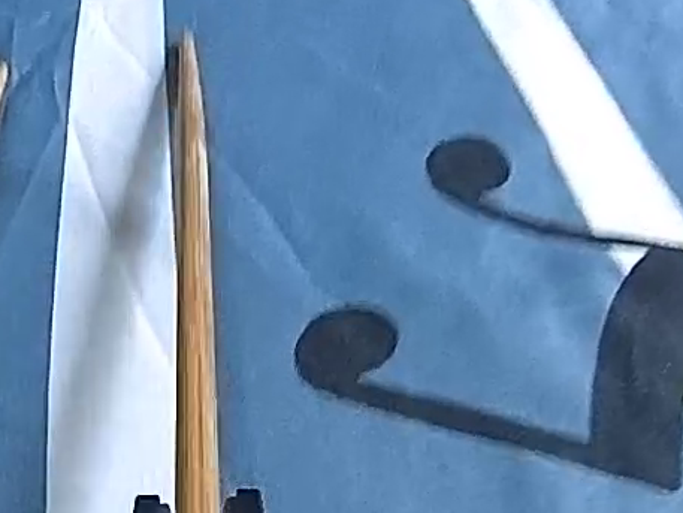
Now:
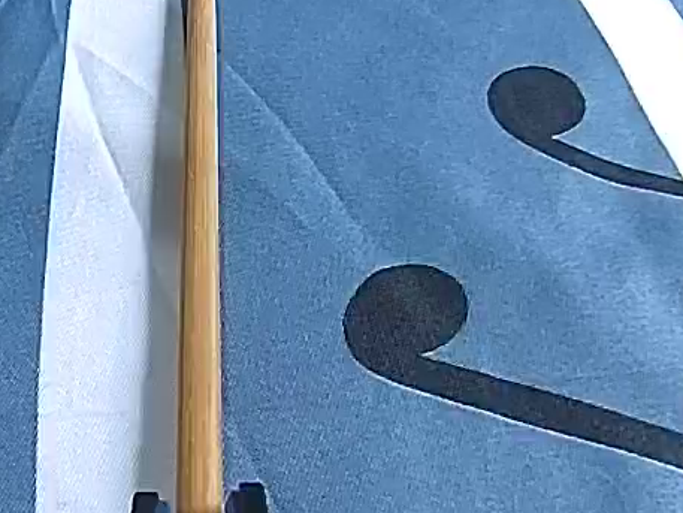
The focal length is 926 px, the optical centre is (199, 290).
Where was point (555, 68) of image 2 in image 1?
[486, 136]
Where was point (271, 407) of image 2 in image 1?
[235, 419]
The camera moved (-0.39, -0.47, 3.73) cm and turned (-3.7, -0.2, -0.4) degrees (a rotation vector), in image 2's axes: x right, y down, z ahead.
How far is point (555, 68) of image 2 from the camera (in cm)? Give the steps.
In image 1: (486, 136)
Lens distortion: too large to triangulate
Depth ~ 20.0 cm
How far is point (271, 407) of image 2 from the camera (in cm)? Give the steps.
In image 1: (235, 419)
Lens distortion: small
Corrected for the turn = (235, 419) rotated by (3.7, 0.2, 0.4) degrees = (237, 359)
Shift in y = 359 - 407 = -48 px
Pixels from centre = 359 - 290 = 69 px
Depth = (focal length * move down - pixels from centre * move ahead) / shift = (926 * (-0.47) - 69 * 3.73) / (-48) = (-435.22 - 257.37) / (-48) = -692.59 / (-48) = 14.4 cm
